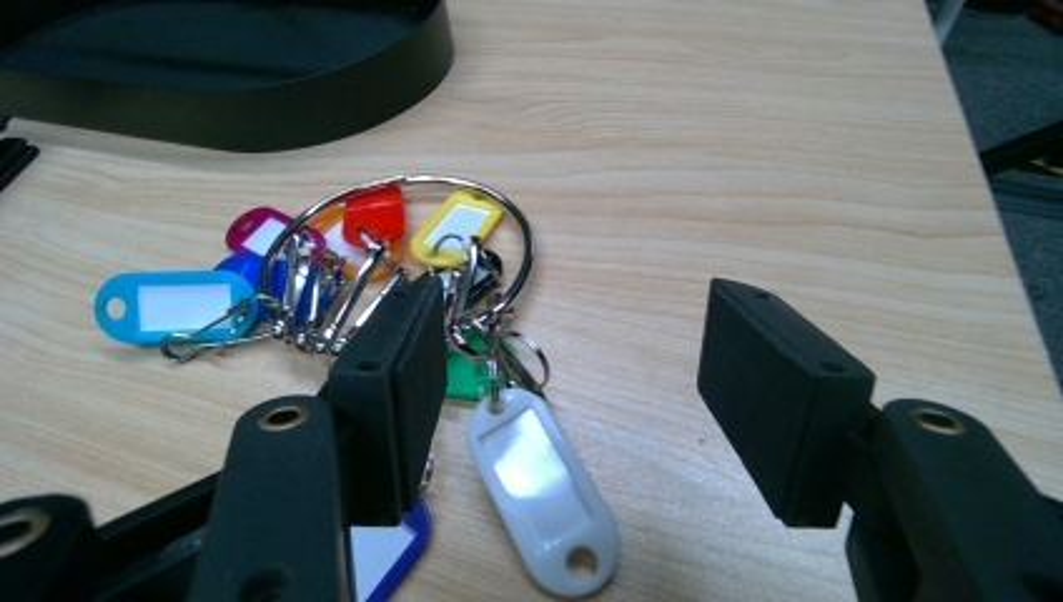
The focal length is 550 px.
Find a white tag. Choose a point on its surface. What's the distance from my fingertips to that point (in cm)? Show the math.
Where the fingertips would meet: at (573, 332), depth ≈ 11.2 cm
White tag: at (540, 492), depth ≈ 12.4 cm
Forward = object depth - fingertip depth = 12.4 - 11.2 = 1.2 cm
Right of the fingertips ≈ -0.7 cm
Down from the fingertips ≈ 3.7 cm
Distance = sqrt(forward^2 + right^2 + down^2) = sqrt(1.2^2 + (-0.7)^2 + 3.7^2) = 4.0 cm
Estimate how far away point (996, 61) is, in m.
1.34
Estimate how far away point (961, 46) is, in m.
1.40
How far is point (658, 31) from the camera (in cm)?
28.7
